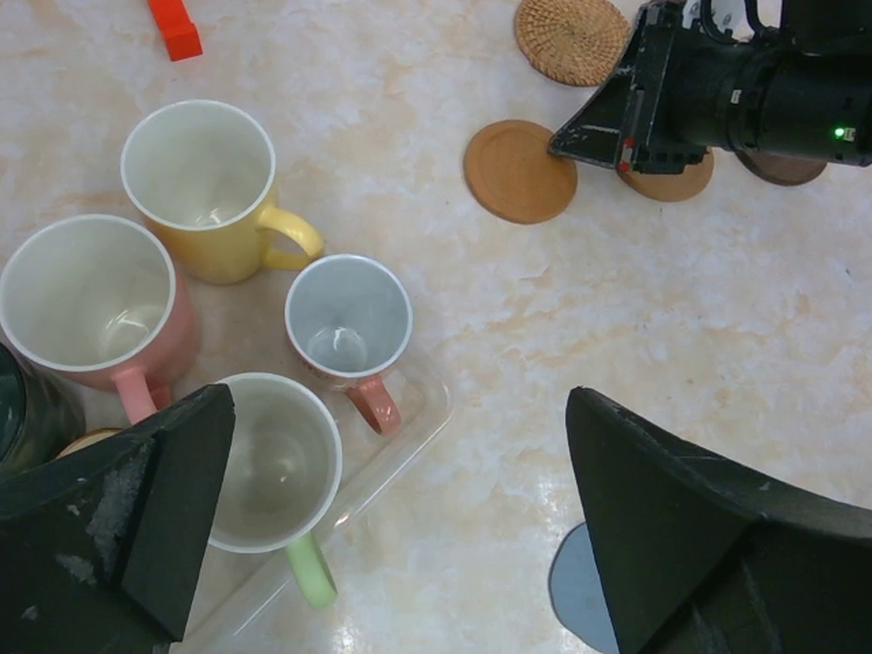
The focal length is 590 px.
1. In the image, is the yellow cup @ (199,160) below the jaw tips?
No.
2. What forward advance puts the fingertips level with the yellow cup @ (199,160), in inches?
Roughly 9.1 inches.
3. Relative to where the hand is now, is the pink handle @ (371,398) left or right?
From what I can see, left.
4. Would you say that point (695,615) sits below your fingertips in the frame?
Yes.
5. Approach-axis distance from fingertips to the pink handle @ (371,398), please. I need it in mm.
95 millimetres from the fingertips.
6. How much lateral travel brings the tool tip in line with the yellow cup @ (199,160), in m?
It's 0.121 metres to the left.
